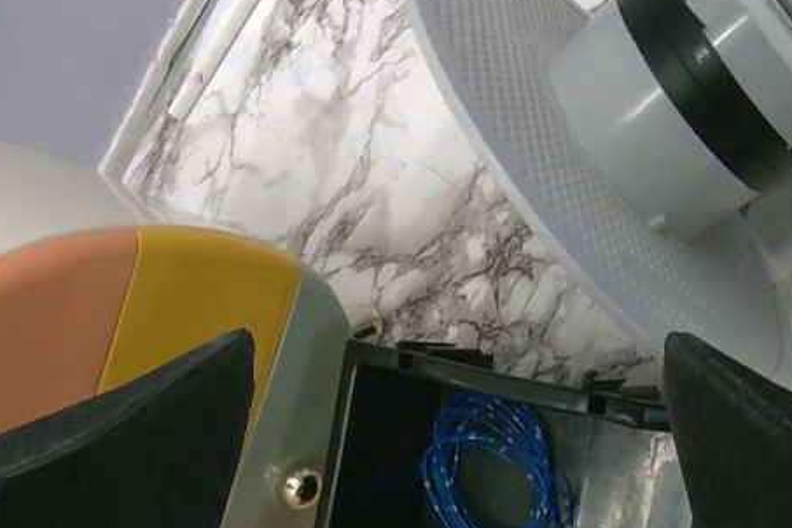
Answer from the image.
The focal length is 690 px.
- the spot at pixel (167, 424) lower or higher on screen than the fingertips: Lower.
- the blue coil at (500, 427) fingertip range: 0.210 meters.
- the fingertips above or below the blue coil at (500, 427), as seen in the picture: Above.
